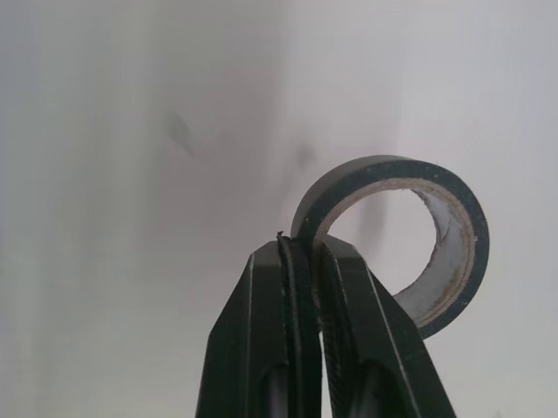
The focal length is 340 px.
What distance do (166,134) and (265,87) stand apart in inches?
1.69

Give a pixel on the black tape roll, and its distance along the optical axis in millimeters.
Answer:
(383, 172), 84 millimeters

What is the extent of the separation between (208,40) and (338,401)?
0.125 m

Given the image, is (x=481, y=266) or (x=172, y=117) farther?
(x=172, y=117)

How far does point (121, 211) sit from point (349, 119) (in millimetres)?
98

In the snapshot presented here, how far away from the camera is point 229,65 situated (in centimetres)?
13.1

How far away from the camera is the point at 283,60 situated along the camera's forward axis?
0.431 ft

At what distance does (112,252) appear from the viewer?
0.138m

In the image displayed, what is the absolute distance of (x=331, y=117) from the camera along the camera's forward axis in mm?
135

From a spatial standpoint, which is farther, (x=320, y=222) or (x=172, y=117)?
(x=172, y=117)

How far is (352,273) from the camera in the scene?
0.236ft

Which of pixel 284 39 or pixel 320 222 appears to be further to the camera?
pixel 284 39

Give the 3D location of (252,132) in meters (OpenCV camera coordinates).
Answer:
(-0.011, -0.030, 0.135)

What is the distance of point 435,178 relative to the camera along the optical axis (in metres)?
0.086

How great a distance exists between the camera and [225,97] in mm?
132

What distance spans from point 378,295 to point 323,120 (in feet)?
0.280

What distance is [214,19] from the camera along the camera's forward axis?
0.128m

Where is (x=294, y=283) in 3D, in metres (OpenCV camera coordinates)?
(0.003, 0.016, 0.072)
